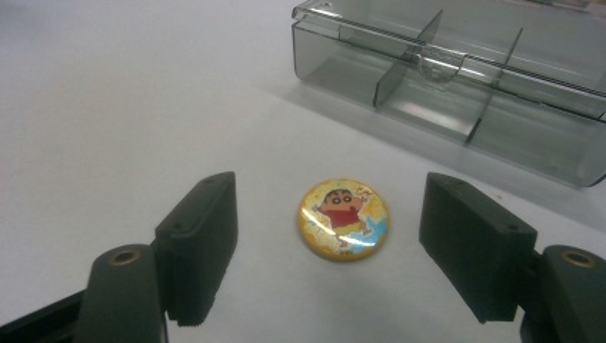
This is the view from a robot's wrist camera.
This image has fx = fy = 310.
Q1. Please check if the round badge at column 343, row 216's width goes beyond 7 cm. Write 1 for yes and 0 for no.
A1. 0

